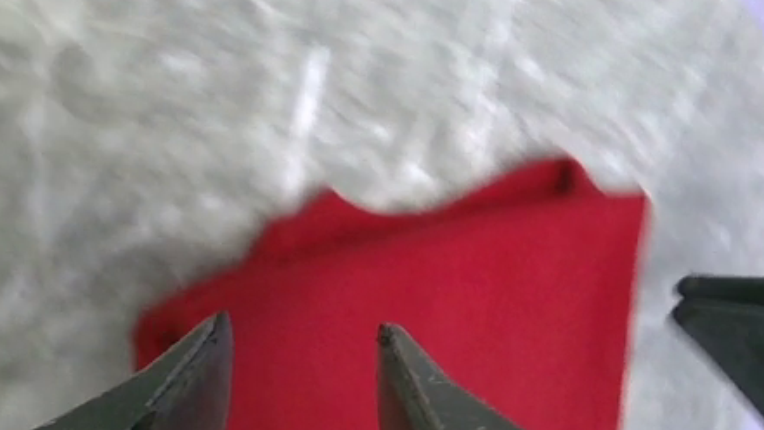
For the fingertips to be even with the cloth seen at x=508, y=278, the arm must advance 106 mm.
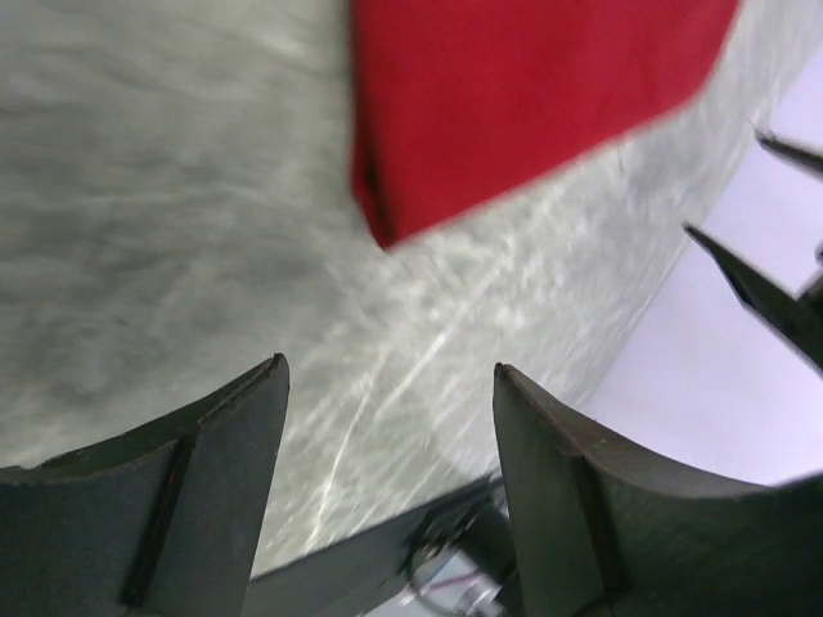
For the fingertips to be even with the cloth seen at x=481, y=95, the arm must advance 82 mm.
